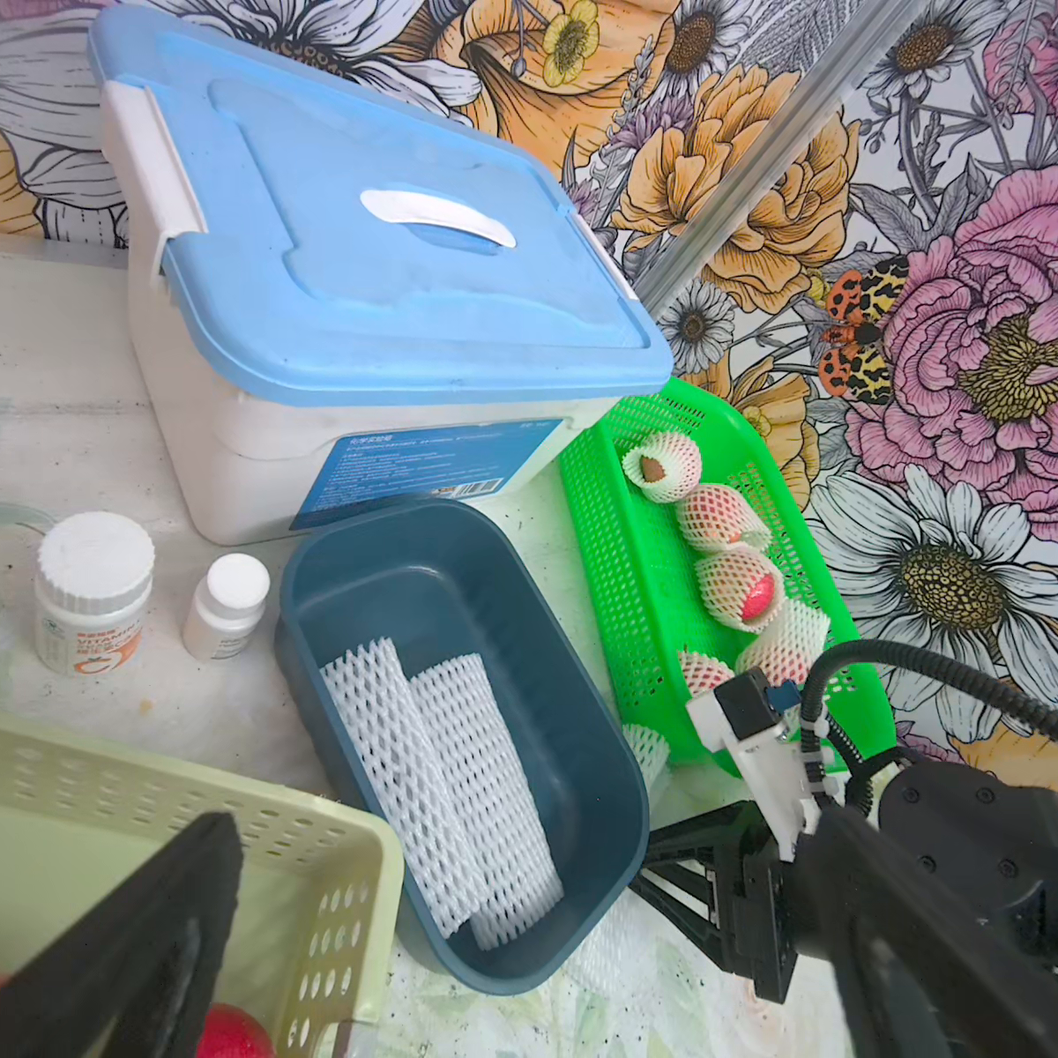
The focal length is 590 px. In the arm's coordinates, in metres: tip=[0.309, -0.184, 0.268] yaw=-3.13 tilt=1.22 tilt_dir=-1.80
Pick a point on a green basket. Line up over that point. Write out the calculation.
Green basket: at (653, 619)
Going straight down, the gripper lands at: (221, 960)
Error right in the picture ≈ 0.217 m
Error up in the picture ≈ 0.188 m
Picture right, in the arm's axes = (cos(yaw), sin(yaw)) = (cos(-3.13), sin(-3.13)) = (-1.000, -0.012)
Picture up, in the arm's axes = (-sin(yaw), cos(yaw)) = (0.012, -1.000)
Move = error right * picture right + error up * picture up = 0.217 * (-1.000, -0.012) + 0.188 * (0.012, -1.000) = (-0.215, -0.191) m
Goal = tip + move = (0.309, -0.184) + (-0.215, -0.191) = (0.094, -0.375) m
Length of the move = sqrt((-0.215)^2 + (-0.191)^2) = 0.288 m
Lined up before moving (within 0.02 m)? 0.288 >= 0.02, so no
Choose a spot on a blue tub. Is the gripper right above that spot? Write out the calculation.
Blue tub: at (419, 575)
Going straight down, the gripper lands at: (221, 960)
Error right in the picture ≈ 0.070 m
Error up in the picture ≈ 0.218 m
Picture right, in the arm's axes = (cos(yaw), sin(yaw)) = (cos(-3.13), sin(-3.13)) = (-1.000, -0.012)
Picture up, in the arm's axes = (-sin(yaw), cos(yaw)) = (0.012, -1.000)
Move = error right * picture right + error up * picture up = 0.070 * (-1.000, -0.012) + 0.218 * (0.012, -1.000) = (-0.067, -0.219) m
Goal = tip + move = (0.309, -0.184) + (-0.067, -0.219) = (0.242, -0.403) m
Length of the move = sqrt((-0.067)^2 + (-0.219)^2) = 0.229 m
Lined up (within 0.02 m)? 0.229 >= 0.02, so no
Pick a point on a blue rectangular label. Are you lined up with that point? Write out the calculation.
Blue rectangular label: at (448, 460)
Going straight down, the gripper lands at: (221, 960)
Error right in the picture ≈ 0.053 m
Error up in the picture ≈ 0.257 m
Picture right, in the arm's axes = (cos(yaw), sin(yaw)) = (cos(-3.13), sin(-3.13)) = (-1.000, -0.012)
Picture up, in the arm's axes = (-sin(yaw), cos(yaw)) = (0.012, -1.000)
Move = error right * picture right + error up * picture up = 0.053 * (-1.000, -0.012) + 0.257 * (0.012, -1.000) = (-0.050, -0.258) m
Goal = tip + move = (0.309, -0.184) + (-0.050, -0.258) = (0.259, -0.442) m
Length of the move = sqrt((-0.050)^2 + (-0.258)^2) = 0.263 m
Lined up (within 0.02 m)? 0.263 >= 0.02, so no
